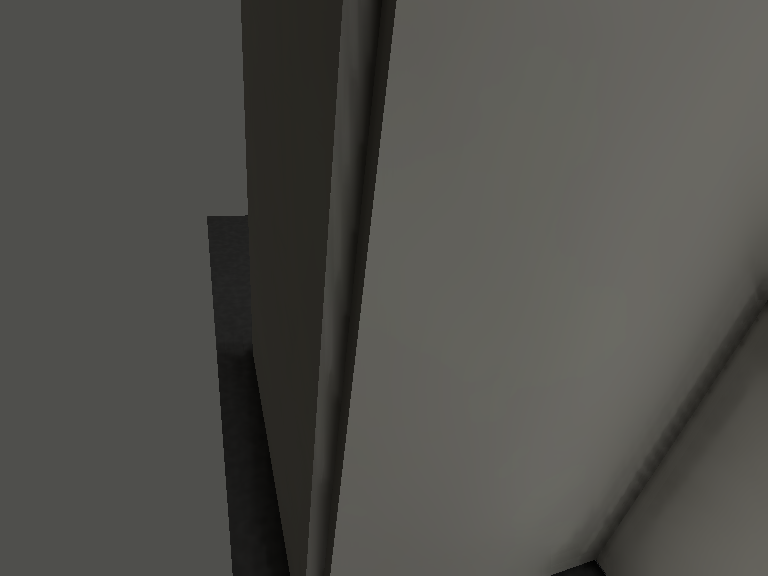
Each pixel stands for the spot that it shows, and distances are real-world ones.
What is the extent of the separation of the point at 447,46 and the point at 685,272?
2.496ft

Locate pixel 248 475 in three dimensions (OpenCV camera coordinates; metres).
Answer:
(-0.574, 0.795, 1.961)

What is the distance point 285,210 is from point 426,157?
1.761 ft

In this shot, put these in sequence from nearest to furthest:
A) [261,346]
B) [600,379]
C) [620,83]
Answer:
[620,83] → [600,379] → [261,346]

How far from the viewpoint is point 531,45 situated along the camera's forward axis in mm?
615

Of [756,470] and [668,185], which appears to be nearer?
[668,185]

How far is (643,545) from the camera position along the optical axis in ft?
5.255

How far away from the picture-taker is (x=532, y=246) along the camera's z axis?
31.90 inches

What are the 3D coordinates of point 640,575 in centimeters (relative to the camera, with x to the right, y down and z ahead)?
(90.0, 100.9, 162.3)

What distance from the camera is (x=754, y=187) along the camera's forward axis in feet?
3.038

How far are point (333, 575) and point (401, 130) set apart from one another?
1.126 meters

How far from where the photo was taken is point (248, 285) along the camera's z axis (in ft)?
10.495

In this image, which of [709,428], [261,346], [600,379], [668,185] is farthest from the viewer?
[261,346]

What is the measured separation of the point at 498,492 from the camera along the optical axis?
1.254 meters

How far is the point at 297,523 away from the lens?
4.381 feet

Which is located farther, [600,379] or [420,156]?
[600,379]

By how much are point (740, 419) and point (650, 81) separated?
1.046 meters

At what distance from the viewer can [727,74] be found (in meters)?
0.751

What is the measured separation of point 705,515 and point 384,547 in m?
0.976

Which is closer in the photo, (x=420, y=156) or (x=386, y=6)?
(x=386, y=6)

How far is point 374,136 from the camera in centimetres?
63.6

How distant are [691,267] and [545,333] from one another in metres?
0.362

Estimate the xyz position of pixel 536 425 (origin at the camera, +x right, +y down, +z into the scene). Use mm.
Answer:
(374, 337, 1134)
